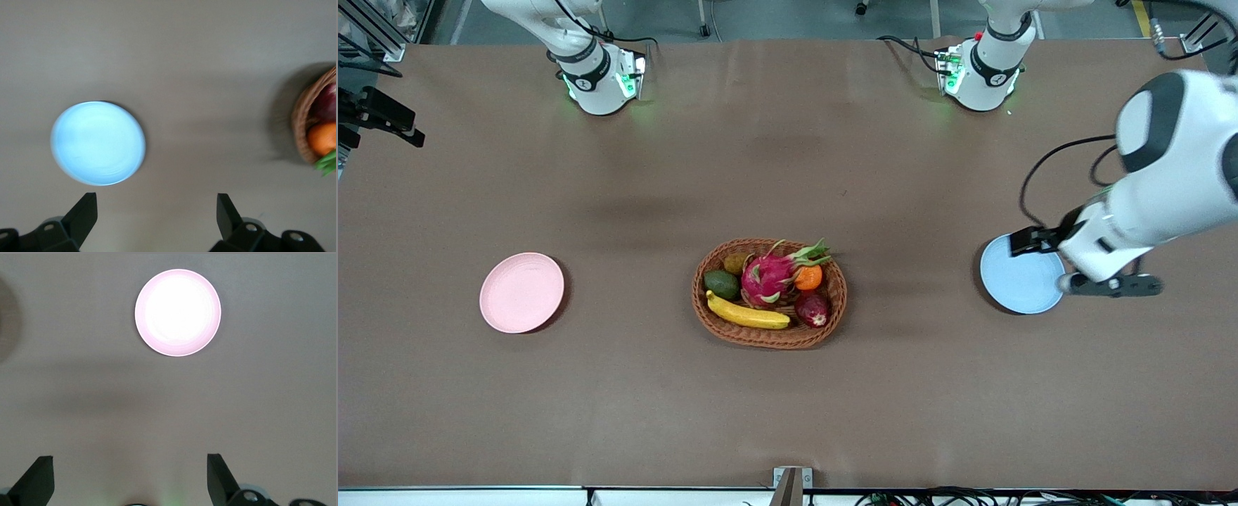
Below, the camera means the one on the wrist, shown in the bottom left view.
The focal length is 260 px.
[request] Does the pink plate located at (179, 311) fit in 400mm of space side to side? Write 1 for yes and 0 for no.
[reply] 1
